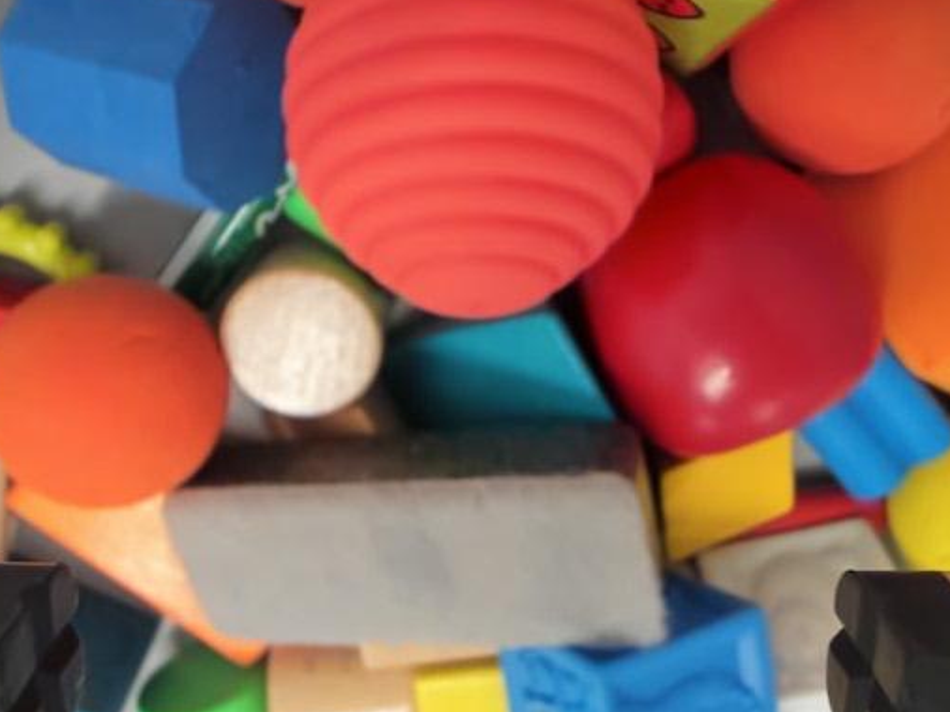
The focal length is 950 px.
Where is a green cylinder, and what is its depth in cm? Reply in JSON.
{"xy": [203, 709], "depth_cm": 29.5}
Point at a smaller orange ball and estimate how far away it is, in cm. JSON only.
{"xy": [102, 386], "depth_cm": 22.2}
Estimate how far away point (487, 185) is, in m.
0.172
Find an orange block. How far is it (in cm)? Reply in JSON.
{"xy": [122, 543], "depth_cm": 29.1}
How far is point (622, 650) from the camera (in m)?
0.240
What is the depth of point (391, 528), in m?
0.237
